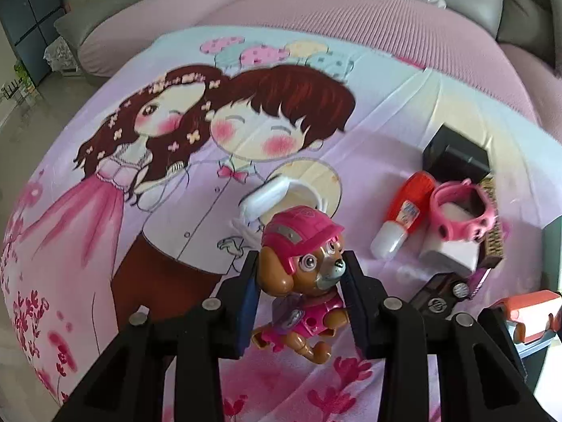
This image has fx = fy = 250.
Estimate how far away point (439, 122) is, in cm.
22.3
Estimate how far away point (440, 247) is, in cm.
14.3
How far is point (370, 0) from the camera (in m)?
0.43
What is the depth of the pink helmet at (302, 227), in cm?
11.1
